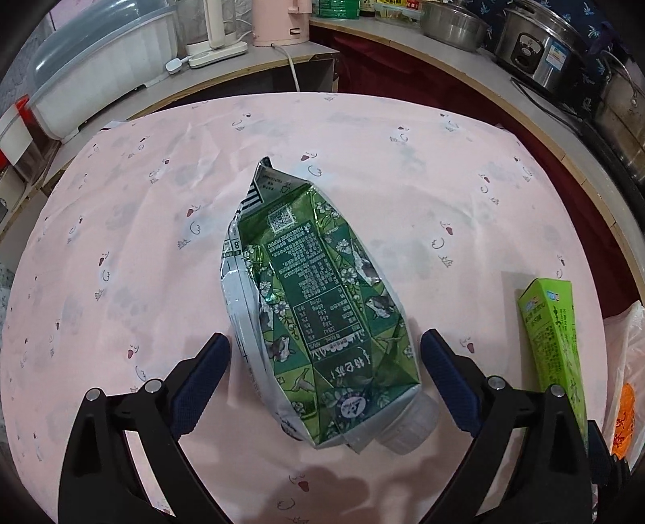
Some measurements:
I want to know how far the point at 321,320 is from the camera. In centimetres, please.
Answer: 10.4 cm
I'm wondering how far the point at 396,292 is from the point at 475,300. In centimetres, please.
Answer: 5.1 cm
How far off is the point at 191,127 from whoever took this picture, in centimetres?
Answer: 20.3 cm
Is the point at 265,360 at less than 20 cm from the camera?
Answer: yep
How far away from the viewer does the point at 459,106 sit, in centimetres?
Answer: 31.7 cm
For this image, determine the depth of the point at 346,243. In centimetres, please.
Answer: 11.5 cm
